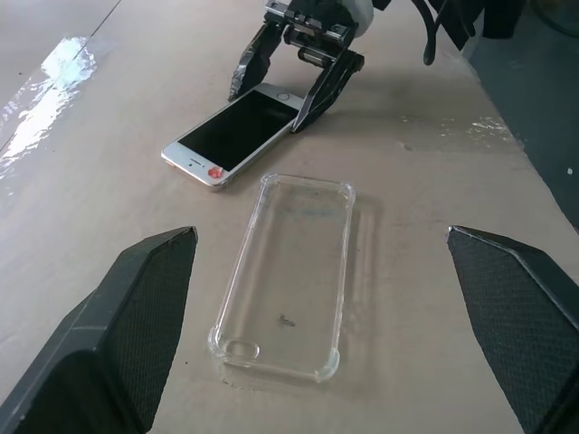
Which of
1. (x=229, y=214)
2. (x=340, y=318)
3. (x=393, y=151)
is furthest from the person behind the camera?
(x=393, y=151)

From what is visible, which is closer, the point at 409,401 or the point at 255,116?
the point at 409,401

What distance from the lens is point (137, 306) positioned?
0.07 meters

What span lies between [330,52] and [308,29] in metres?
0.03

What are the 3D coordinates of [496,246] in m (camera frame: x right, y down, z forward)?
(0.046, 0.006, 0.079)

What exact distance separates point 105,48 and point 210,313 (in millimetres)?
303

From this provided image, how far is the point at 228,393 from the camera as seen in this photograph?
16.2 cm

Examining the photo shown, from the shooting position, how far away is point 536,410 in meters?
0.07

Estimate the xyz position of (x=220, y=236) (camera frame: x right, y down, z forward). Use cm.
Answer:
(-4.3, 1.1, 22.2)

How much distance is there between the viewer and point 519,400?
71 mm

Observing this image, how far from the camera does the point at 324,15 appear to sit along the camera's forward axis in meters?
0.27

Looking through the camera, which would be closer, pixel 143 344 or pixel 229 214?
pixel 143 344

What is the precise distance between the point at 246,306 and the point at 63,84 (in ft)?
0.88

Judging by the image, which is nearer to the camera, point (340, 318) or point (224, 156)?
point (340, 318)

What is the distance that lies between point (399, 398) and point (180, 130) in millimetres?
232

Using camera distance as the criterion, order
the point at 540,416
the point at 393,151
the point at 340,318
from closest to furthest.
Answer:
the point at 540,416, the point at 340,318, the point at 393,151

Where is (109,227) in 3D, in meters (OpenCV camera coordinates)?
(-0.114, 0.006, 0.224)

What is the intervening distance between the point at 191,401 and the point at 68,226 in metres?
0.14

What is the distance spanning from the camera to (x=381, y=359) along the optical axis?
0.17m

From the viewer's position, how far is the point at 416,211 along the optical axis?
9.15 inches

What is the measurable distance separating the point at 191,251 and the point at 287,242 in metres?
0.12

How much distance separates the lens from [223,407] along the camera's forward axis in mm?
158

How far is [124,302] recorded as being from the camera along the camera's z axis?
0.206ft
